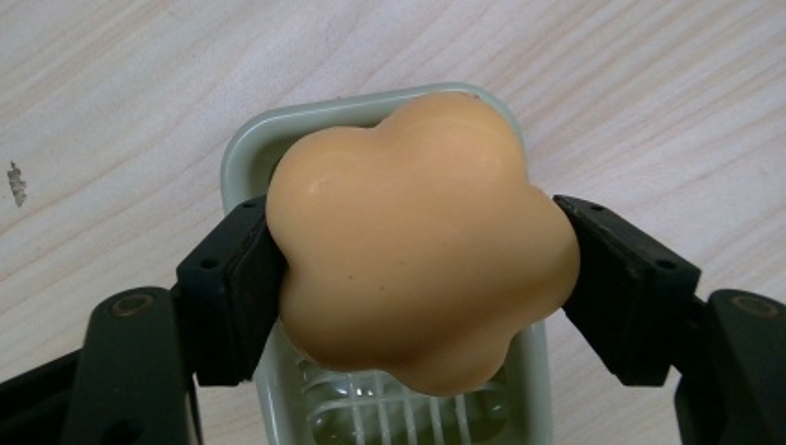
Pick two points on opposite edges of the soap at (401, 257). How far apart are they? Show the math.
Physical span ≈ 5.9 cm
Endpoints: (280, 299), (555, 205)
Span in the image = √((555 − 280)² + (299 − 205)²) = 291 px
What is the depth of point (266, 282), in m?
0.080
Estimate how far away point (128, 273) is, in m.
0.148
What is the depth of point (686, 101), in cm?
13.8
